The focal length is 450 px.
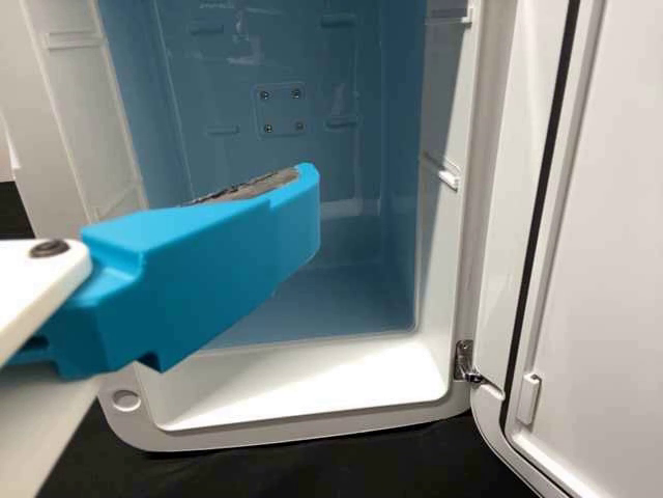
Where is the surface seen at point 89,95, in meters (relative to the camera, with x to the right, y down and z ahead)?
(-0.135, -0.087, 0.259)

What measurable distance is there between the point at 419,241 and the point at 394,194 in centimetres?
8.4

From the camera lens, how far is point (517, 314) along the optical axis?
255 millimetres

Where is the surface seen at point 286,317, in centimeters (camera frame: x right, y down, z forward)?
(-3.8, 6.4, 42.0)

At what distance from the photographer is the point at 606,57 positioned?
0.605ft

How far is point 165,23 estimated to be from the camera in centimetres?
37.7

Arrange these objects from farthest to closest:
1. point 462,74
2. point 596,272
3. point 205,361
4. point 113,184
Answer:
1. point 205,361
2. point 113,184
3. point 462,74
4. point 596,272

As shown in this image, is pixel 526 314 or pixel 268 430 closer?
pixel 526 314

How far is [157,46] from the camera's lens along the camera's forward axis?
38.1 centimetres

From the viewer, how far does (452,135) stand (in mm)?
265

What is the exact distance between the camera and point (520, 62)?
21.5 cm

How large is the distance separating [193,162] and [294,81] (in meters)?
0.123

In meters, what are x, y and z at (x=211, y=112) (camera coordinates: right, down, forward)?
(-0.105, -0.125, 0.414)

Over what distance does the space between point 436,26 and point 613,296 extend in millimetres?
178

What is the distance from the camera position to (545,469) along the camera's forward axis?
26.9 centimetres

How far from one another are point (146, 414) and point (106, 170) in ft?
0.535

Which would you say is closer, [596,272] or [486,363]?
[596,272]

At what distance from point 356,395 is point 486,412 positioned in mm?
89

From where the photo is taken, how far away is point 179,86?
401 millimetres

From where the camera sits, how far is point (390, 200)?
441mm

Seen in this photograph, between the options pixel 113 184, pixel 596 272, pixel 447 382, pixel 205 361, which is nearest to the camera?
pixel 596 272

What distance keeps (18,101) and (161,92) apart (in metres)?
0.186

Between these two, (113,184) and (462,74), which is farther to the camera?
(113,184)
